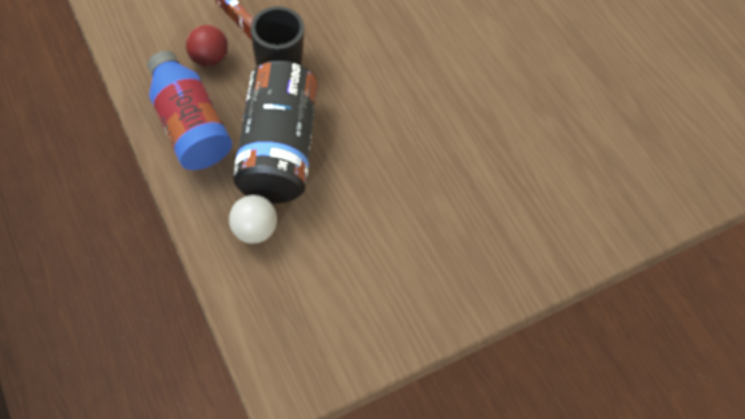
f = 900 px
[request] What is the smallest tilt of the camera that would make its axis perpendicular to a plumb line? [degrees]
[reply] 63
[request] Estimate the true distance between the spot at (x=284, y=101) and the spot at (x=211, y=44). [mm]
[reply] 115
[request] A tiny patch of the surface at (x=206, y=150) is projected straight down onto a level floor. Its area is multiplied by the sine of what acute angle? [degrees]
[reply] 0
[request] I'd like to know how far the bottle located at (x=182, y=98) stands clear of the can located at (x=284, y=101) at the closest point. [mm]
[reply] 8
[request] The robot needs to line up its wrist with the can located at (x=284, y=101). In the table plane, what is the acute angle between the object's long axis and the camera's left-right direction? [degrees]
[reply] 86
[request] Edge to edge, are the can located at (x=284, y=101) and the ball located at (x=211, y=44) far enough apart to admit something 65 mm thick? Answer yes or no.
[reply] No
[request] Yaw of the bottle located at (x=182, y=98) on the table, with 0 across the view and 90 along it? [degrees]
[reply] 62
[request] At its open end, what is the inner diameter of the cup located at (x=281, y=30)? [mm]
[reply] 44
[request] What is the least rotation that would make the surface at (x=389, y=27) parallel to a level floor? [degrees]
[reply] 0
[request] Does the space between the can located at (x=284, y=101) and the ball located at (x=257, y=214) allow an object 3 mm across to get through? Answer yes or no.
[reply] Yes
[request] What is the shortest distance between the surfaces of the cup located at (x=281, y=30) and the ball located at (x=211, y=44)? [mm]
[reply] 25
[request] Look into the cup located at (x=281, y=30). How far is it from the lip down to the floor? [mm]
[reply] 51
